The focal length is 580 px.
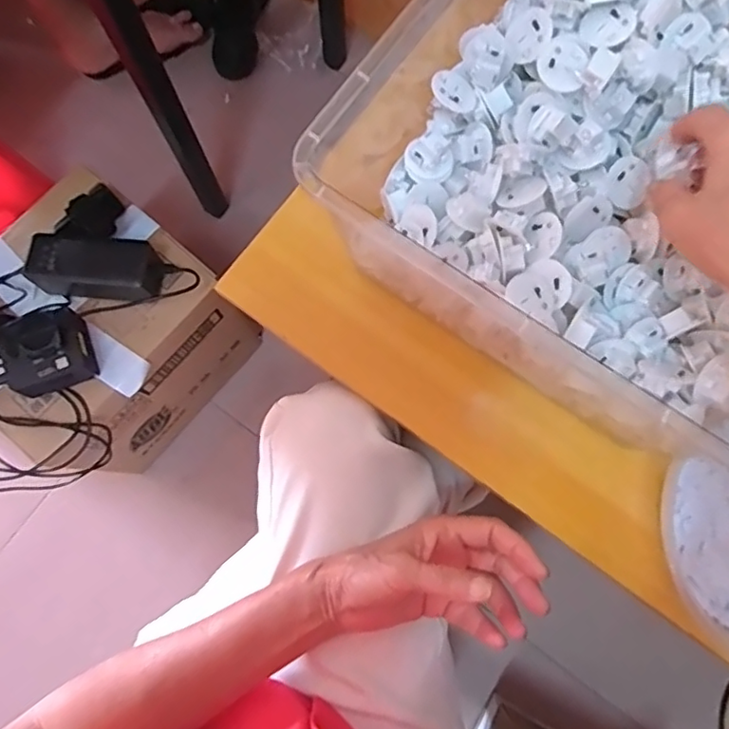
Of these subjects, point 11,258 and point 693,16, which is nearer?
point 693,16

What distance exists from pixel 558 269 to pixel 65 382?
0.52 metres

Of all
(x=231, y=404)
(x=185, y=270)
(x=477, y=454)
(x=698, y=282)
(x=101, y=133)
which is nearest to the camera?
(x=698, y=282)

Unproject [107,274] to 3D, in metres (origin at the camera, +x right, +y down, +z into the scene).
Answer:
(-0.275, -0.096, 0.623)

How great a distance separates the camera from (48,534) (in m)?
0.92

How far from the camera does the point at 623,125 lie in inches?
15.14

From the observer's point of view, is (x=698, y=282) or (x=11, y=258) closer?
(x=698, y=282)

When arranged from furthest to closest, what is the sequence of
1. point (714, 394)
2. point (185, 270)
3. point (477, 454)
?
point (185, 270) > point (477, 454) > point (714, 394)

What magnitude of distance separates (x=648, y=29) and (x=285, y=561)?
41.6 cm

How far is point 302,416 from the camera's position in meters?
0.44

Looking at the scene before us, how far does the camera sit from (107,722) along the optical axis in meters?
0.35

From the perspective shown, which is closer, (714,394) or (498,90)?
(714,394)

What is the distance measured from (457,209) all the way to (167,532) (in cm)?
78.7

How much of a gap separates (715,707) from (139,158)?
1.41 metres

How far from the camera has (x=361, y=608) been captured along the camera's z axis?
1.220 ft

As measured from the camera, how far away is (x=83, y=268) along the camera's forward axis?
0.62m

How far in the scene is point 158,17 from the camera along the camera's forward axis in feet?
3.31

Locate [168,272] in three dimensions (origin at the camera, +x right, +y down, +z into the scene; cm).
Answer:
(-22.2, -10.4, 66.0)

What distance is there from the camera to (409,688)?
1.333 feet

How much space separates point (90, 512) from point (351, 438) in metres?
0.70

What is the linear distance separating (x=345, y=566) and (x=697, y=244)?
270 mm

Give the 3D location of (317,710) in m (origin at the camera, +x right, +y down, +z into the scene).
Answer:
(-0.032, 0.233, 0.392)

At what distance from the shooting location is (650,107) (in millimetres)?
376
